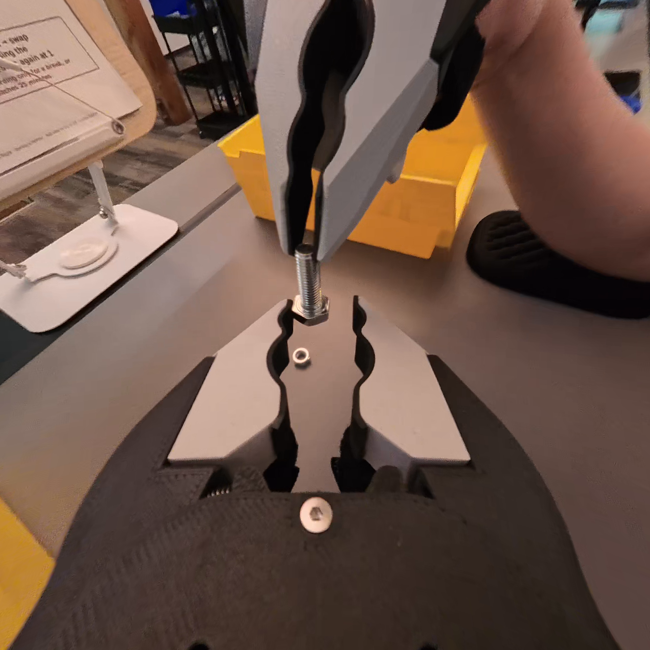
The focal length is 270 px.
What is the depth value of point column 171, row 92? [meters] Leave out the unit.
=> 2.349
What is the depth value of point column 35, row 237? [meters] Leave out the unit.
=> 1.716
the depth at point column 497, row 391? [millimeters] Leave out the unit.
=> 241
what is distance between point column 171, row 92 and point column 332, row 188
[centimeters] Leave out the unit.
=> 326.9
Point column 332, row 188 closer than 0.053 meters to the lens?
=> no
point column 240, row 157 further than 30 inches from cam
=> no
